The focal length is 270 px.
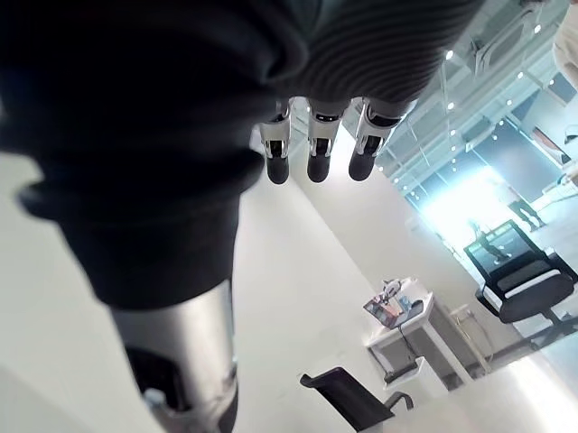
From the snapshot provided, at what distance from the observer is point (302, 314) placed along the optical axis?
146.1cm

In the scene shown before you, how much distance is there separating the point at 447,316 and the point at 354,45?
6.896 feet

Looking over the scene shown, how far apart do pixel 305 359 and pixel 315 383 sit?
0.47 m

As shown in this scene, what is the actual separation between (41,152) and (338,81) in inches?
2.89

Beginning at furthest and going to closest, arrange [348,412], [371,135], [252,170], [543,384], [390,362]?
[390,362]
[348,412]
[543,384]
[371,135]
[252,170]

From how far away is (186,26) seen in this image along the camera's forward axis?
0.144ft

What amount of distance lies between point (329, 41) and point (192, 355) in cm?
8.6

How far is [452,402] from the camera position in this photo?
48.7cm

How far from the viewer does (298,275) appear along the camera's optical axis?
1645 millimetres

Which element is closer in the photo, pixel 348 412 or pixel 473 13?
pixel 473 13

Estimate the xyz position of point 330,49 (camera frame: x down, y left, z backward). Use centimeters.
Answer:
(-4.6, -1.2, -7.0)

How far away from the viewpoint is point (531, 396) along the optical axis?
0.38 metres

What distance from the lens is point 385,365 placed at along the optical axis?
1.53 metres

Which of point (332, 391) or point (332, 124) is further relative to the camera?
point (332, 391)

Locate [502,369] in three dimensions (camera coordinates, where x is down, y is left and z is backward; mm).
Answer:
(258, -398, -486)

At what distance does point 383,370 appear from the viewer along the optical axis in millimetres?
1536

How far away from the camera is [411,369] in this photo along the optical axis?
1212mm

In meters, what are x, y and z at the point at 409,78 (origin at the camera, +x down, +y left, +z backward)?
(-0.043, -0.037, -0.080)

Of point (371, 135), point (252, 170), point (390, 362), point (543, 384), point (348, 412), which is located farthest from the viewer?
point (390, 362)

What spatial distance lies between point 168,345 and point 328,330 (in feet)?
5.09

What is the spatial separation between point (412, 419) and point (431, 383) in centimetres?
82.3

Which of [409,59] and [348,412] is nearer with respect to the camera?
[409,59]

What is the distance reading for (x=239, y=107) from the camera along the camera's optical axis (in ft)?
0.18
